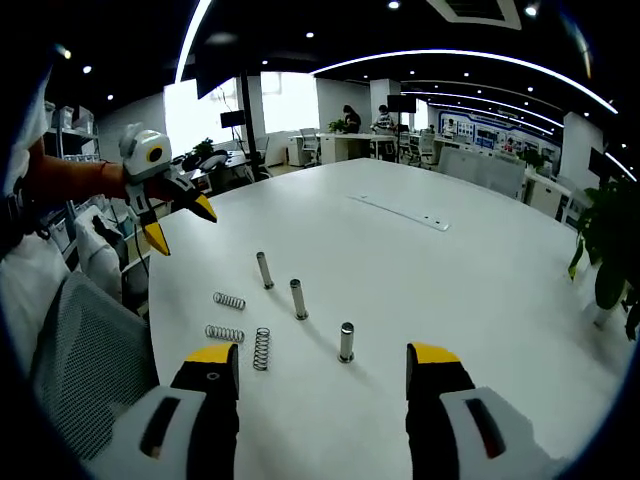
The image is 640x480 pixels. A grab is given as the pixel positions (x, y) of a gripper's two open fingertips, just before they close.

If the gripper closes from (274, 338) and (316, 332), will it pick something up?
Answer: No

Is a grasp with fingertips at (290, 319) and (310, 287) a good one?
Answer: Yes

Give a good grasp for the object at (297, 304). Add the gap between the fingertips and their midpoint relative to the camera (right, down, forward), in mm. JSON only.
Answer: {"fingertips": [[284, 304], [312, 299]], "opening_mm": 34, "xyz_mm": [-30, 65, 244]}

